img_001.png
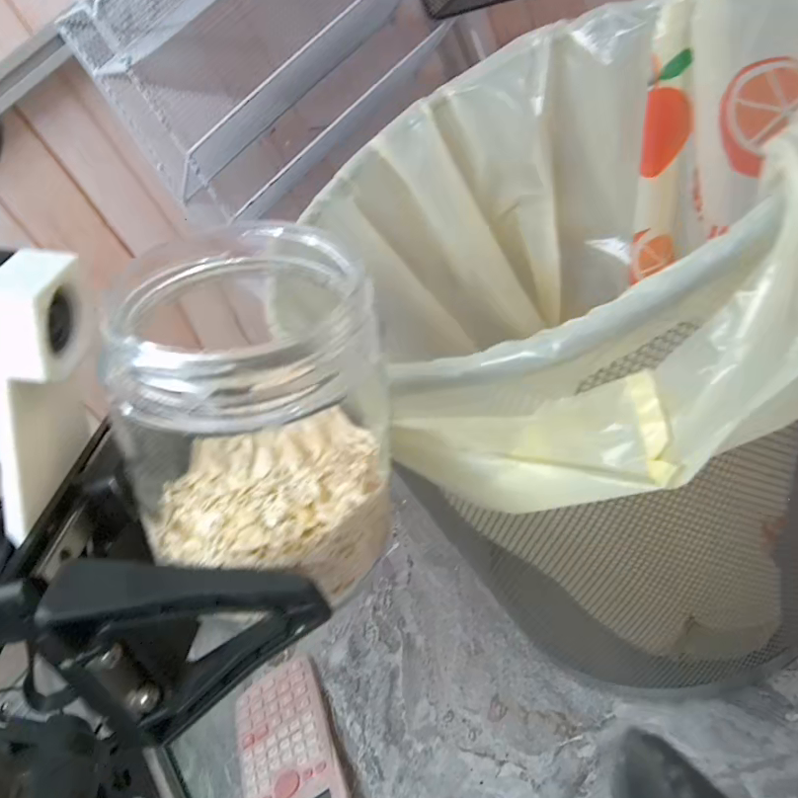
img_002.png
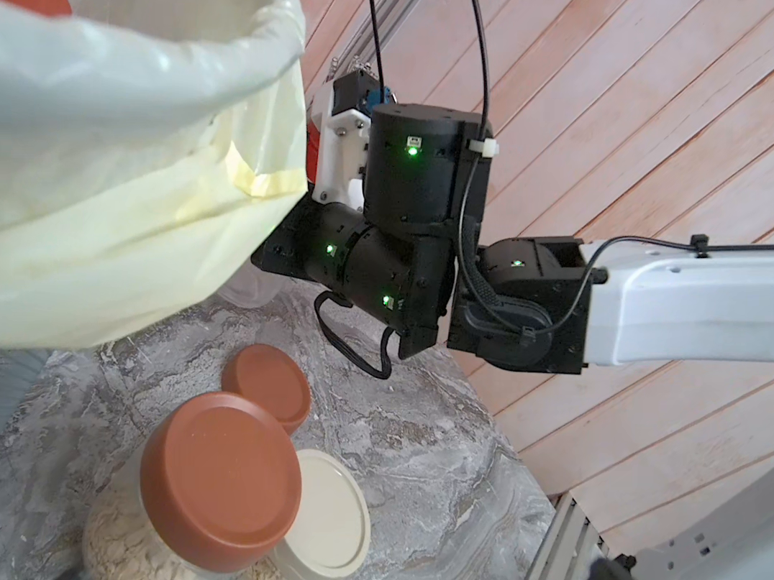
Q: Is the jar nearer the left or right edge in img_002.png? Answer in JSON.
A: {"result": "left"}
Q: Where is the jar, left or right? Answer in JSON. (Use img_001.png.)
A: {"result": "left"}
